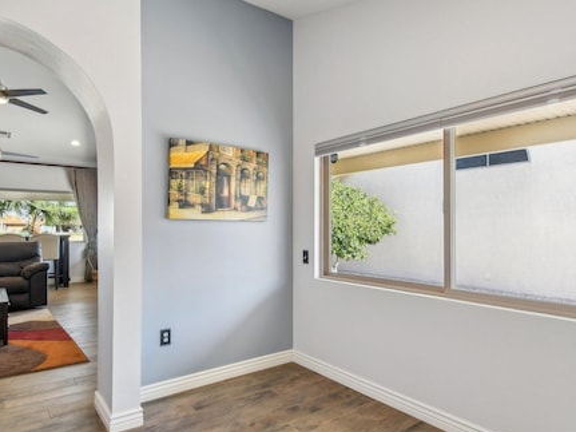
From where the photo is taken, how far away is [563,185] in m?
2.04

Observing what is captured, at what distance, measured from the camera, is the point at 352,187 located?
3.20 metres

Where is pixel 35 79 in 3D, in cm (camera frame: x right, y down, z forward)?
(-287, -155, 423)

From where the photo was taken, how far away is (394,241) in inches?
112

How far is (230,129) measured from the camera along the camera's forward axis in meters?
3.10

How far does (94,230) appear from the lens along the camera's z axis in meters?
8.28

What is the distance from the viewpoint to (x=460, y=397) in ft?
7.40

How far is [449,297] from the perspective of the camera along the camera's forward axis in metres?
2.40

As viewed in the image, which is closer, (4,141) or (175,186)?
(175,186)

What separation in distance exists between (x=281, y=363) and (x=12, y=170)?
23.5 ft

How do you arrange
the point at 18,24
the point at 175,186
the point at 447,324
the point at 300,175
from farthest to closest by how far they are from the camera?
1. the point at 300,175
2. the point at 175,186
3. the point at 447,324
4. the point at 18,24

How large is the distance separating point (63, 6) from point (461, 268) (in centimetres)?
285

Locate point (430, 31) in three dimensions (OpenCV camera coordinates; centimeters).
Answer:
(95, -122, 247)

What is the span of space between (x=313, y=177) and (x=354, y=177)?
37cm

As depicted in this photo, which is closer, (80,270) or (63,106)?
(63,106)

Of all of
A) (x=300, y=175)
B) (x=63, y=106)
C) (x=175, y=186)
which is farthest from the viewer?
(x=63, y=106)

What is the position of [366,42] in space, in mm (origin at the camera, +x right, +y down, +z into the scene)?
(609, -1342, 2885)

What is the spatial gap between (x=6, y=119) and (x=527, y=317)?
673 centimetres

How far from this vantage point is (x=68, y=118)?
17.6ft

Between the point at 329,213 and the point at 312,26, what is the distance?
1681 mm

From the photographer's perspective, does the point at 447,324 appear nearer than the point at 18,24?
No

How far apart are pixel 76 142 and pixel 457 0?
6577 mm

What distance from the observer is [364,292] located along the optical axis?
2.87 m
